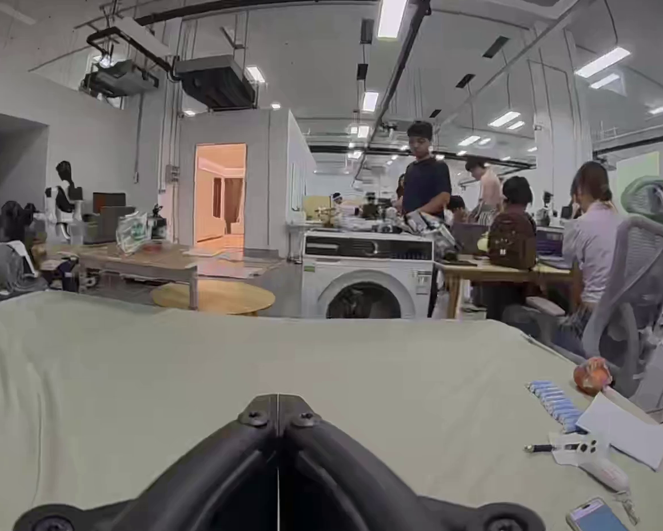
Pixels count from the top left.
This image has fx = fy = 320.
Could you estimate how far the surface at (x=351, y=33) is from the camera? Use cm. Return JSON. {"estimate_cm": 598.6}
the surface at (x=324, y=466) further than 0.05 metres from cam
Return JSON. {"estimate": true}
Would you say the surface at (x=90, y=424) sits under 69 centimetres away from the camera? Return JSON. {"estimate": true}
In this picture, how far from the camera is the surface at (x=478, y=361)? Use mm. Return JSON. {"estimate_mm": 804}
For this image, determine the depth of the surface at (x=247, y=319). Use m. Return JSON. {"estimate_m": 1.100}
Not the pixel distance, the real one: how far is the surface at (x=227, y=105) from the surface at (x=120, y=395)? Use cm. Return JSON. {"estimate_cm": 644.3}
